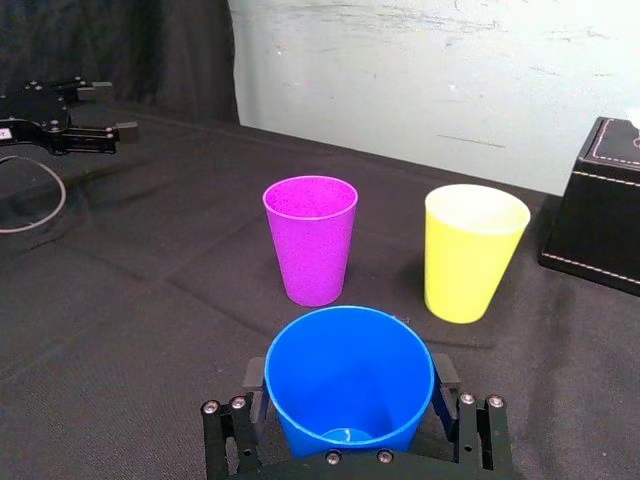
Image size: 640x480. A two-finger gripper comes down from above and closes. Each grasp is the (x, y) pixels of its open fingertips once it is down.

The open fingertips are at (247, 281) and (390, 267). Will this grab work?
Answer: No

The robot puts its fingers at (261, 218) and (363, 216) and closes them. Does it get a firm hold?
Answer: Yes

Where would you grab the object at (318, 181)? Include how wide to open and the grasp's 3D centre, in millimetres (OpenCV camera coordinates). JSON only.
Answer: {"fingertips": [[252, 234], [370, 230]], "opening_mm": 84, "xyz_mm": [-8, -10, 282]}

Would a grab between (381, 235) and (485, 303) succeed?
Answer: No

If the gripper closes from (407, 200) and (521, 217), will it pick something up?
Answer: No

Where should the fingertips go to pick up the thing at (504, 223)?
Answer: [[405, 232], [536, 259]]

